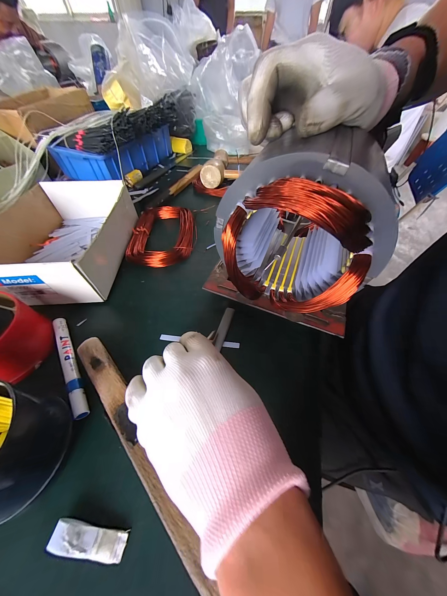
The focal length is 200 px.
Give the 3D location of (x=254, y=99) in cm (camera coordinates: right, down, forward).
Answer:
(2.4, -15.3, 15.1)

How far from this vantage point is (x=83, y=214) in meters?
0.431

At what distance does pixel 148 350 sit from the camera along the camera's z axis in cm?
26.3

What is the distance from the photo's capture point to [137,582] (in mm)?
149

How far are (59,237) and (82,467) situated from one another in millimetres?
394

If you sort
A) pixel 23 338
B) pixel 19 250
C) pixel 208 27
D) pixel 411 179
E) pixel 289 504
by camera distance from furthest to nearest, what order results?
1. pixel 208 27
2. pixel 411 179
3. pixel 19 250
4. pixel 23 338
5. pixel 289 504

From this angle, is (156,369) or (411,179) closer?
(156,369)

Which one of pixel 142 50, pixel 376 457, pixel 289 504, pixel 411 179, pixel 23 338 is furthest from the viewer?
pixel 411 179

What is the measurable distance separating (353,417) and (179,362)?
0.332 meters

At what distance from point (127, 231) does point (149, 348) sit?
0.258 metres

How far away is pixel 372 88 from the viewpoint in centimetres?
14.6

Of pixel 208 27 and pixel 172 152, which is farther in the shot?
pixel 208 27

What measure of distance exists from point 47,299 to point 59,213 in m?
0.245

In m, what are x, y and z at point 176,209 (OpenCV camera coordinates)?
(-0.106, -0.197, 0.438)

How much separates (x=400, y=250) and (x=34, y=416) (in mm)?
2229

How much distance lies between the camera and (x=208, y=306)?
0.309m

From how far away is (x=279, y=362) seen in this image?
398 mm

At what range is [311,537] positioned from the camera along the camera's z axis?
95mm

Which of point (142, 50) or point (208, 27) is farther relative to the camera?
point (208, 27)

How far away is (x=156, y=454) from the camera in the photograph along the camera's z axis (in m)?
0.132

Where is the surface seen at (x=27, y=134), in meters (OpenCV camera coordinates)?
(-0.498, -0.415, 0.497)

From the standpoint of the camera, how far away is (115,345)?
0.260 m

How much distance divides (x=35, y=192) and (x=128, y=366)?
1.327 ft
